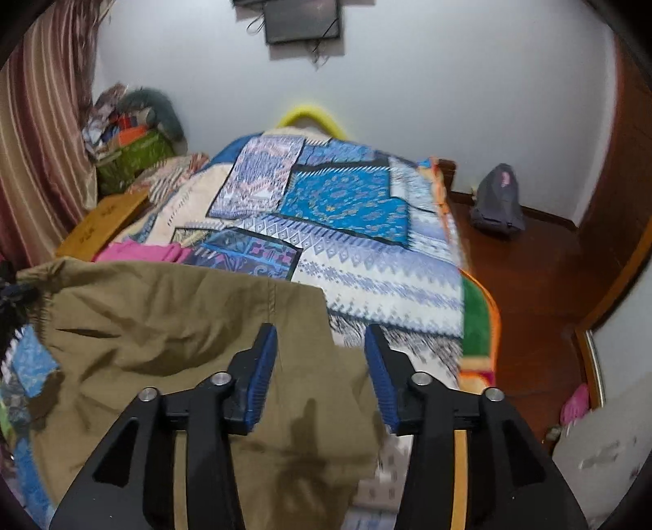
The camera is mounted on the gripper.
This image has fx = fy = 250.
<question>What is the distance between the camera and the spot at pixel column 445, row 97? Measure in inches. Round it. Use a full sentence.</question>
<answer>The spot at pixel column 445, row 97 appears at a camera distance of 40 in.</answer>
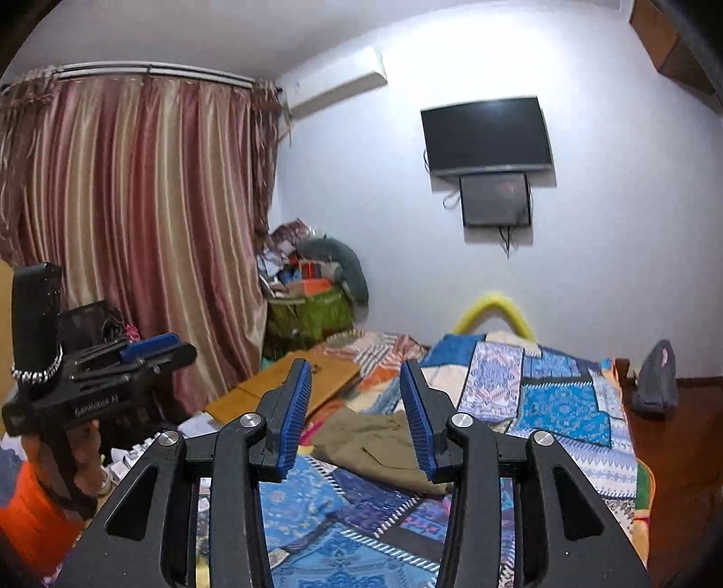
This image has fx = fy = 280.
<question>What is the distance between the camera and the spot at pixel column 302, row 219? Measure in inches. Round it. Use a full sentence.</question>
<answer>The spot at pixel column 302, row 219 appears at a camera distance of 88 in.</answer>
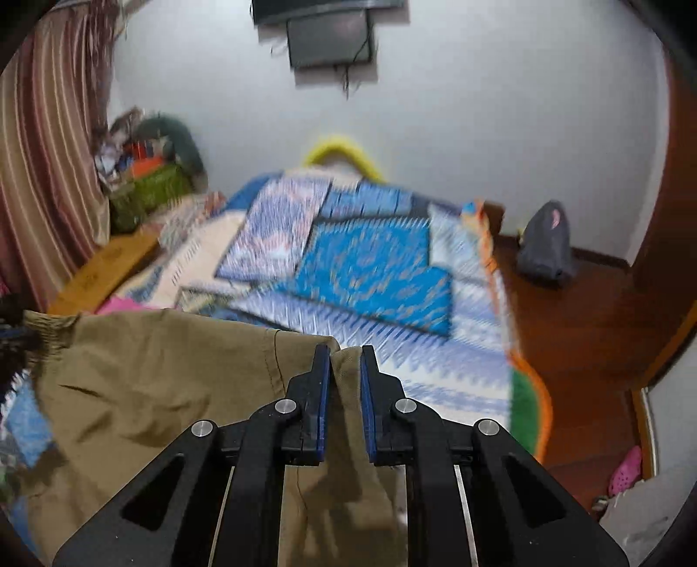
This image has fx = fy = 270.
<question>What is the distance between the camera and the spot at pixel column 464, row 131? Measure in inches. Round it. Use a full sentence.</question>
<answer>The spot at pixel column 464, row 131 appears at a camera distance of 42 in.</answer>
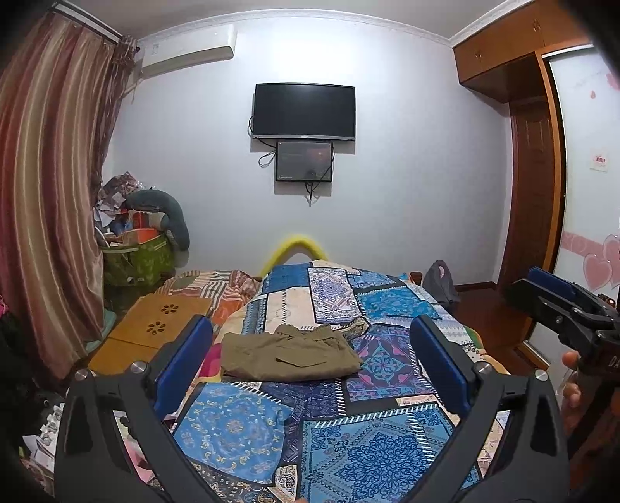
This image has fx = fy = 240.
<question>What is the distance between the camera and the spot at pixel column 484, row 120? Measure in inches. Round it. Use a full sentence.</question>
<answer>The spot at pixel column 484, row 120 appears at a camera distance of 64 in.</answer>
